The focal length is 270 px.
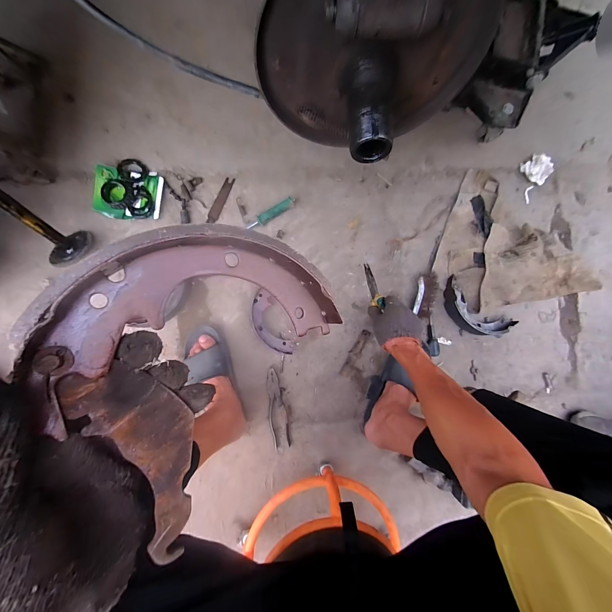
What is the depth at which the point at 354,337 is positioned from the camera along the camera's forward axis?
702 mm

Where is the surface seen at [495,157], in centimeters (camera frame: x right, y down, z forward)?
(51.0, -39.9, 72.8)

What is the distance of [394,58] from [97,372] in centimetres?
36.5

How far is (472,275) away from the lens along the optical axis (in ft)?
2.27

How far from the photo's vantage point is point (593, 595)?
0.19 meters

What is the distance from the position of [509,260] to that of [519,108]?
13.63 inches

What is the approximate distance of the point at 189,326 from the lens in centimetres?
68.3

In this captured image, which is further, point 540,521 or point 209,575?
point 209,575

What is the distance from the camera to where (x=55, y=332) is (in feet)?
0.47

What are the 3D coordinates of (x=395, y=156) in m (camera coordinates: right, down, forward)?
(0.232, -0.387, 0.702)

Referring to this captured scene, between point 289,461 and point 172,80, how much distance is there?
96.7 centimetres

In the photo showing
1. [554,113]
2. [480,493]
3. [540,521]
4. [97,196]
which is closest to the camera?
[540,521]

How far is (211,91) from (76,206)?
423mm

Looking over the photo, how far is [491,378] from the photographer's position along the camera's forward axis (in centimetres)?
72.2

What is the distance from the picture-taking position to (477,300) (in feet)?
2.30

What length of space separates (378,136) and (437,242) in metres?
0.52

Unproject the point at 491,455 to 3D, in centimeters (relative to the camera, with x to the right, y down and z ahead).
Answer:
(22.2, 17.9, 32.4)

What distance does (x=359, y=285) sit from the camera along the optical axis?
70.7cm

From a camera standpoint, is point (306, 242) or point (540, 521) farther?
point (306, 242)

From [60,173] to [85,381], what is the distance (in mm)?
763

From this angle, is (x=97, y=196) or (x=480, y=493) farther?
(x=97, y=196)

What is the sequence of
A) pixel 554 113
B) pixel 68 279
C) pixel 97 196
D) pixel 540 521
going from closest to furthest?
pixel 68 279 → pixel 540 521 → pixel 97 196 → pixel 554 113

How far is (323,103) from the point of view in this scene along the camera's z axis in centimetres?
33.4
